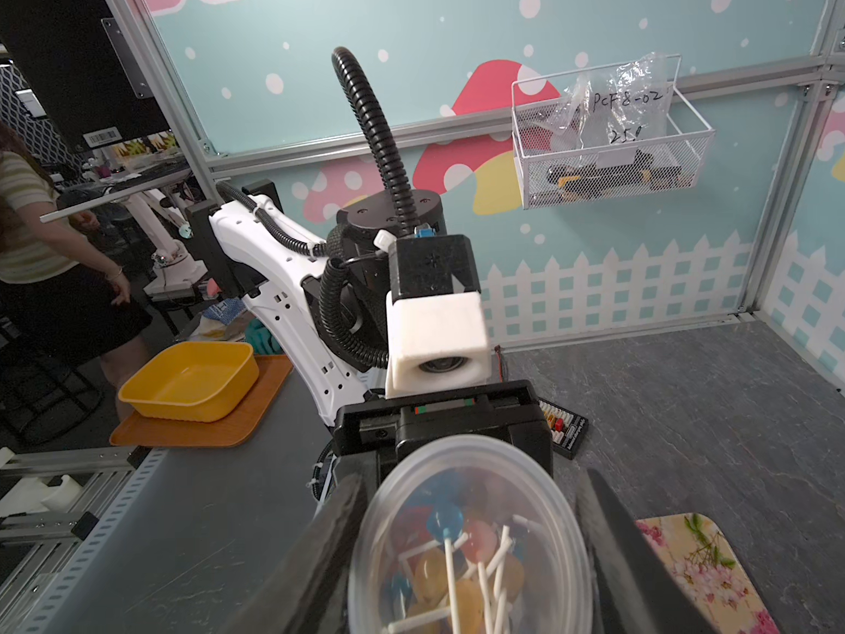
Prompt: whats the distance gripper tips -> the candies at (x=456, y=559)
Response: approx. 1.1cm

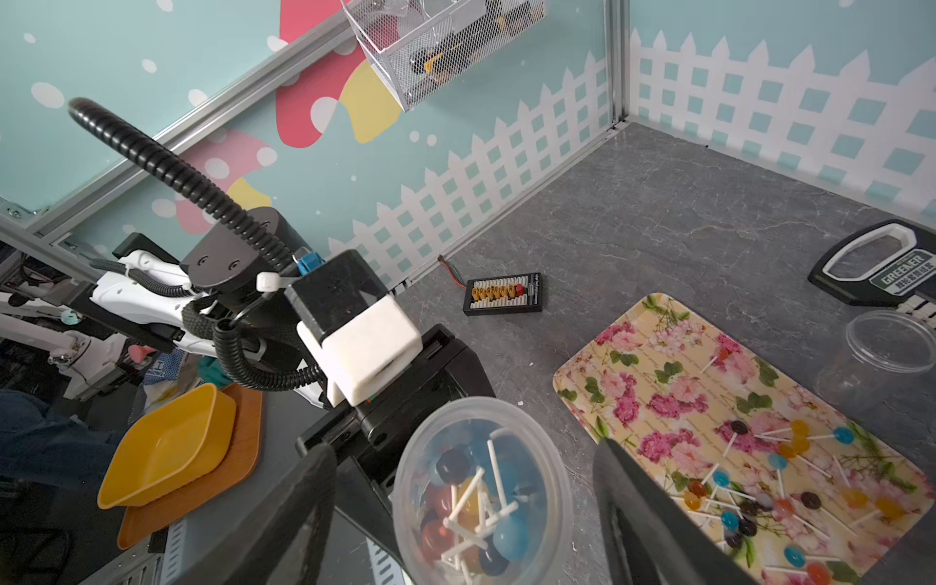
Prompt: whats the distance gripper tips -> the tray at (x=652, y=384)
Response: approx. 43.0cm

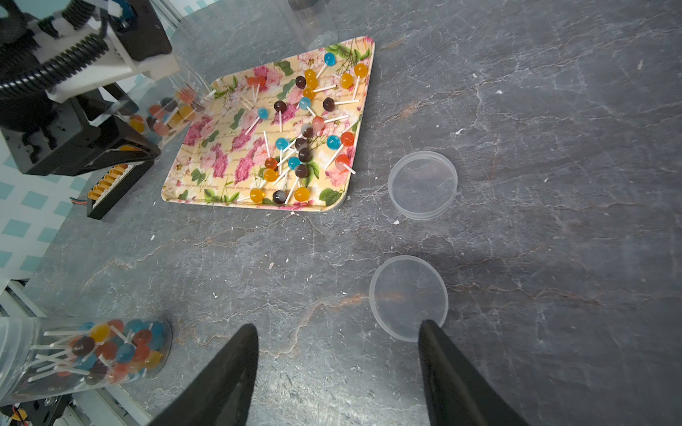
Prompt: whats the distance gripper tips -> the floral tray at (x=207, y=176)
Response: approx. 31.6cm

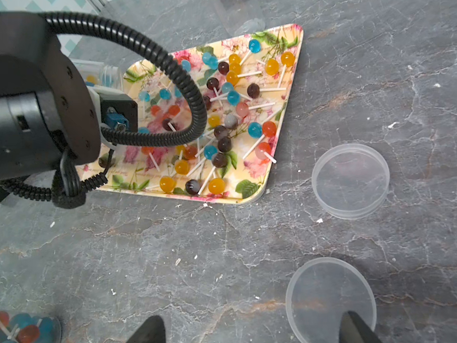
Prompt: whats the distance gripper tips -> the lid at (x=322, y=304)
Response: approx. 9.4cm

